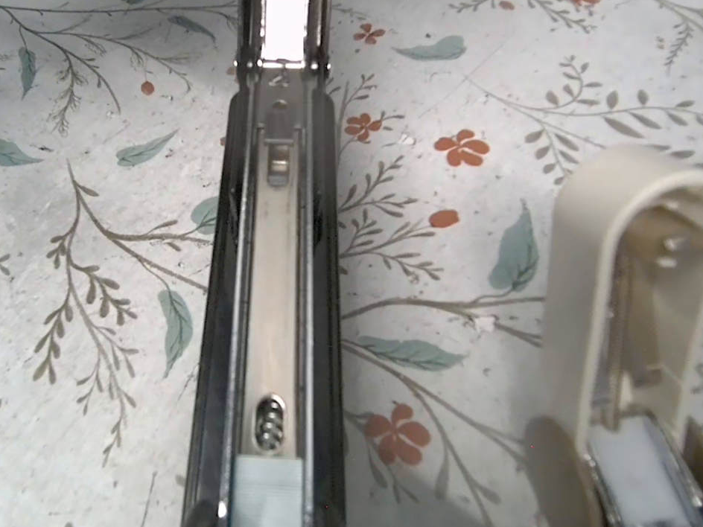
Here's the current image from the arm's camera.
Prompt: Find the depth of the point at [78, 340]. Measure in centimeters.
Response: 14.8 cm

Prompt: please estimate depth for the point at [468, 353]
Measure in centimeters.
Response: 15.0 cm

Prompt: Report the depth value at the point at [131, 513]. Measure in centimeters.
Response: 12.6 cm

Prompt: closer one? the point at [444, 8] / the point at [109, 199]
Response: the point at [109, 199]

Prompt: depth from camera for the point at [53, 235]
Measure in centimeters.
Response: 16.6 cm

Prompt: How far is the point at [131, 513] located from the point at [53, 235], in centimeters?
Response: 9.6 cm

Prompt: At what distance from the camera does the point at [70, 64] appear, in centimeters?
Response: 20.9 cm

